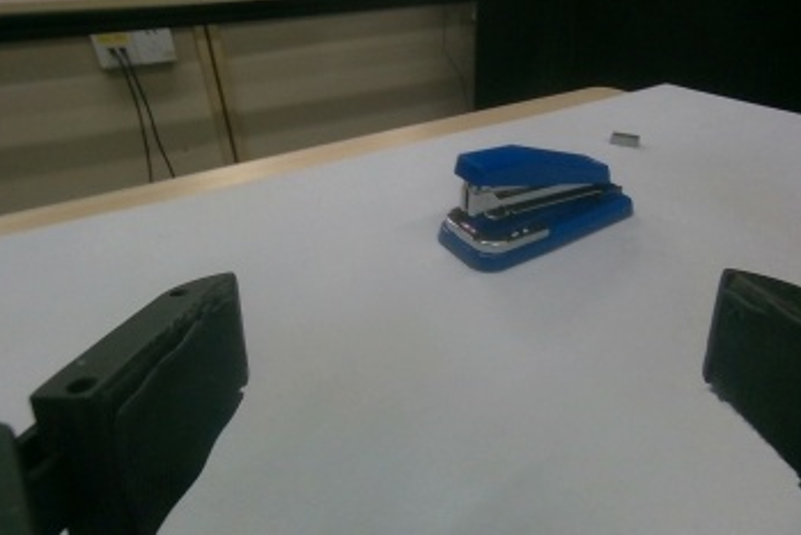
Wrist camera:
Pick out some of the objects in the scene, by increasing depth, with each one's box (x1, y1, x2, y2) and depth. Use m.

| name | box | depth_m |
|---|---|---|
| blue stapler | [438, 145, 633, 271] | 0.303 |
| white power outlet | [92, 28, 177, 69] | 1.217 |

